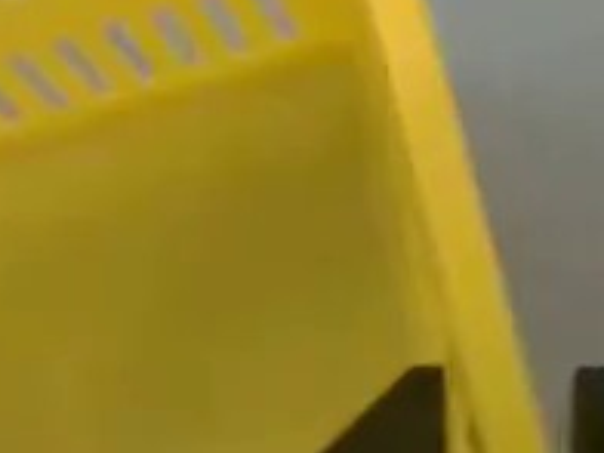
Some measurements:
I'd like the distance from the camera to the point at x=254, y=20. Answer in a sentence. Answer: It's 0.140 metres away.
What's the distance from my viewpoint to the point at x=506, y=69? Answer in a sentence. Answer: The camera is 0.142 metres from the point at x=506, y=69.
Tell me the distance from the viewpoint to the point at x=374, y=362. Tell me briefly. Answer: Approximately 0.135 metres.
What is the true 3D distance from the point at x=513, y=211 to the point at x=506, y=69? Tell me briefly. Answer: Roughly 0.021 metres.
